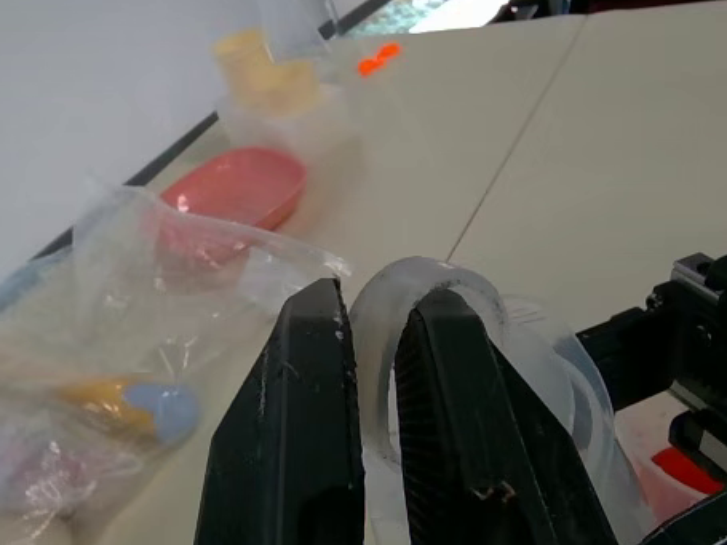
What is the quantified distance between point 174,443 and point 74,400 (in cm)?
7.0

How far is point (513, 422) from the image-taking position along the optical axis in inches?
2.69

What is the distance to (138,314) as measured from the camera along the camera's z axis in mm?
449

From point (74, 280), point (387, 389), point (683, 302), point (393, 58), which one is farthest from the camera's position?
point (393, 58)

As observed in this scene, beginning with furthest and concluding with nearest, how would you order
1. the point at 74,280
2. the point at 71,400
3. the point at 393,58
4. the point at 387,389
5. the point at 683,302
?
the point at 393,58, the point at 74,280, the point at 71,400, the point at 683,302, the point at 387,389

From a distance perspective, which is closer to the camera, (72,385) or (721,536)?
(721,536)

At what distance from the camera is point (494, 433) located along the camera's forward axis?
0.219 feet

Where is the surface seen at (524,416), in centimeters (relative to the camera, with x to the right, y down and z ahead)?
(1.7, 1.6, 7.2)

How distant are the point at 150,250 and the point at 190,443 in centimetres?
17.2

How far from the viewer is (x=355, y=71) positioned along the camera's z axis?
0.737 metres

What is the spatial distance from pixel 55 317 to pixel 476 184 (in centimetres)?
34.5

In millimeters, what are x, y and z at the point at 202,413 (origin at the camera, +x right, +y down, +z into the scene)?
(-102, 88, 390)

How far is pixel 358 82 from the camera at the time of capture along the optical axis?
0.713m

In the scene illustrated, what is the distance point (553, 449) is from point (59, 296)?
49.6cm

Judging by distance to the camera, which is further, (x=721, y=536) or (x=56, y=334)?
(x=56, y=334)

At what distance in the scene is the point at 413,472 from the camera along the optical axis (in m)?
0.078

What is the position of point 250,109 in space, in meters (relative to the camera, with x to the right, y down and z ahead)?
(-0.110, -0.157, 0.593)

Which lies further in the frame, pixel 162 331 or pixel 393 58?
pixel 393 58

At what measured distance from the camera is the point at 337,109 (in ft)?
1.930

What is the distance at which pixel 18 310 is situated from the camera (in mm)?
472

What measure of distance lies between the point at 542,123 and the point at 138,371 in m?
0.381

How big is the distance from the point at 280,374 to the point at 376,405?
0.023 metres

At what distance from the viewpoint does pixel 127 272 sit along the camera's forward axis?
479 millimetres
